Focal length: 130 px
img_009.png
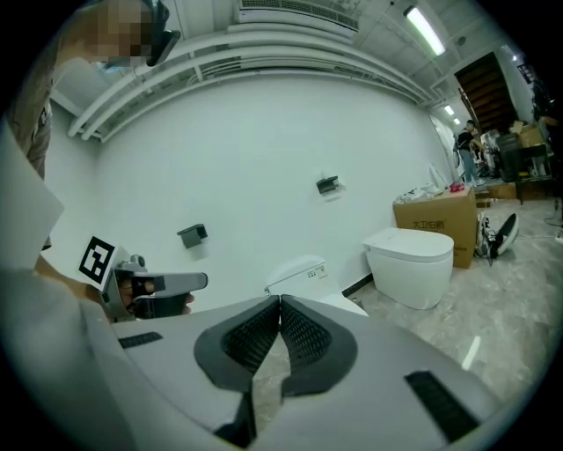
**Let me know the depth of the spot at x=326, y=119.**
The distance from the camera to the spot at x=326, y=119 is 1142 mm.

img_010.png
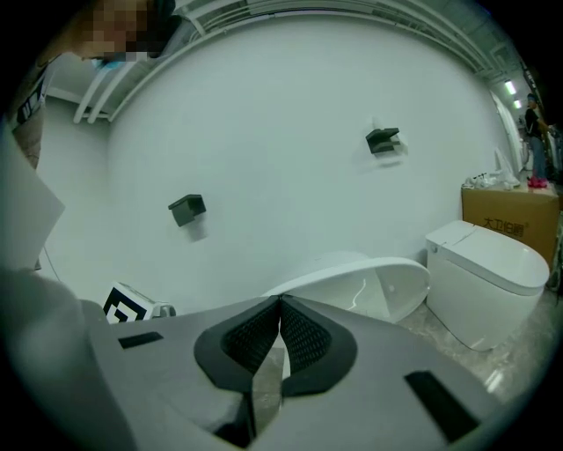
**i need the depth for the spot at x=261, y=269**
The spot at x=261, y=269 is at a depth of 721 mm.

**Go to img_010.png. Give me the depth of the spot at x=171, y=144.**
The spot at x=171, y=144 appears at a camera distance of 641 mm.

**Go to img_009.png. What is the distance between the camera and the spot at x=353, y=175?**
The distance between the lens and the spot at x=353, y=175 is 1157 mm.

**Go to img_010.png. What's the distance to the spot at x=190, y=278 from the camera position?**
Along the camera's viewing axis, the spot at x=190, y=278 is 778 mm out.

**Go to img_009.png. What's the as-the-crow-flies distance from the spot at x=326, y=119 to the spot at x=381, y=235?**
The spot at x=326, y=119 and the spot at x=381, y=235 are 1280 mm apart.

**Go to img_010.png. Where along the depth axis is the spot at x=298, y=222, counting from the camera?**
Measured from the camera, the spot at x=298, y=222 is 663 mm away.

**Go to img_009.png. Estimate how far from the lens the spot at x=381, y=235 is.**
Looking through the camera, the spot at x=381, y=235 is about 1005 mm away.

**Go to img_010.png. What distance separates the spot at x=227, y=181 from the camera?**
From the lens, the spot at x=227, y=181 is about 658 mm away.

